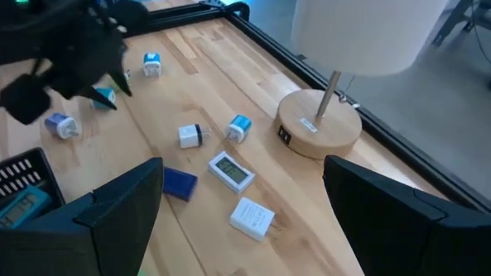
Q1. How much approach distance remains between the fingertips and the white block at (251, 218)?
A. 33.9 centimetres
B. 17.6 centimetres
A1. B

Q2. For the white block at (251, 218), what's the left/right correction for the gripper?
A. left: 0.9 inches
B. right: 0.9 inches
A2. B

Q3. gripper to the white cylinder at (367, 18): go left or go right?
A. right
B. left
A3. A

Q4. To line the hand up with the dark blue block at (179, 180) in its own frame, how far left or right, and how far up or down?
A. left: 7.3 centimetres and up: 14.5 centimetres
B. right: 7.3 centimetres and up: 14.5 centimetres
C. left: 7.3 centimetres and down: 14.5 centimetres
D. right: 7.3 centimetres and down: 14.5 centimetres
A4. C

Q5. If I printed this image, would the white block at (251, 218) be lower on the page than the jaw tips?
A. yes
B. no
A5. A

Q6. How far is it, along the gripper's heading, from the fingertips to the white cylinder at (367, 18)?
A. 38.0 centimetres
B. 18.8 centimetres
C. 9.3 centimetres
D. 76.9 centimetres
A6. B

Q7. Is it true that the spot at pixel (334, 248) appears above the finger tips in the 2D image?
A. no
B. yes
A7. A

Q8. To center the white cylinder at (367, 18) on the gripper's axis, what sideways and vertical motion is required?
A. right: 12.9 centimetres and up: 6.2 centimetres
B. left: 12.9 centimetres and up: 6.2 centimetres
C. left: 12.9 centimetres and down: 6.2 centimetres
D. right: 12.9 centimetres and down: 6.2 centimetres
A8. A

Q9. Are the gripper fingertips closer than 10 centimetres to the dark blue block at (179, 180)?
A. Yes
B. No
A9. B

